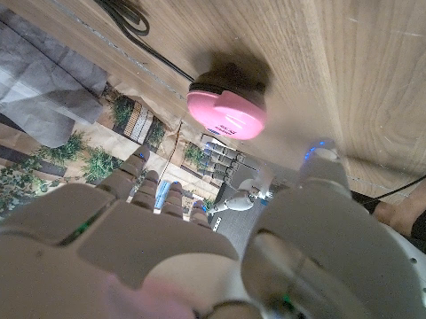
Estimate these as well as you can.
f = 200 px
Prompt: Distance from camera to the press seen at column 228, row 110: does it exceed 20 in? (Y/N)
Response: N

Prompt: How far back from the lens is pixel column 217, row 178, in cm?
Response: The estimated depth of pixel column 217, row 178 from the camera is 53 cm.

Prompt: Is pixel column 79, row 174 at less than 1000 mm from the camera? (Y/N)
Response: Y

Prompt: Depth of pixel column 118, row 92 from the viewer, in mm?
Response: The estimated depth of pixel column 118, row 92 from the camera is 632 mm.

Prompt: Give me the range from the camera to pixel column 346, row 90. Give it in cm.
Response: In camera coordinates, pixel column 346, row 90 has a depth of 23 cm.

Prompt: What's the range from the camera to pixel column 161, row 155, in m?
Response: Looking through the camera, pixel column 161, row 155 is about 0.81 m away.

